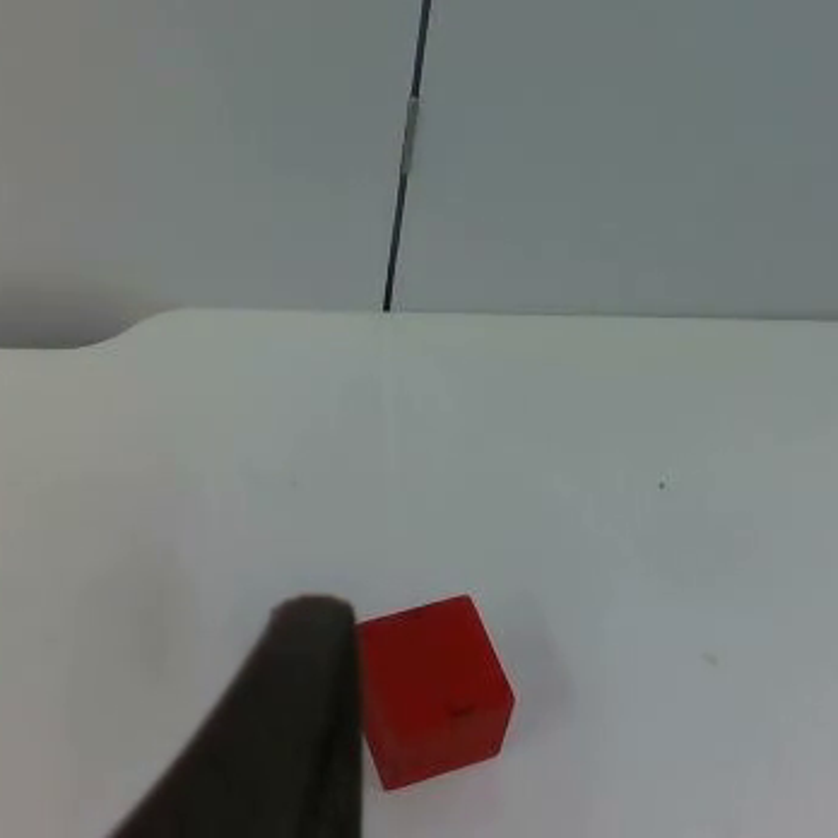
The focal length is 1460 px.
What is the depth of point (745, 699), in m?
0.63
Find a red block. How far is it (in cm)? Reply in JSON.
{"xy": [434, 682], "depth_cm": 56.3}
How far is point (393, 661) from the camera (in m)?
0.57
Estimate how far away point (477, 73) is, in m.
0.65
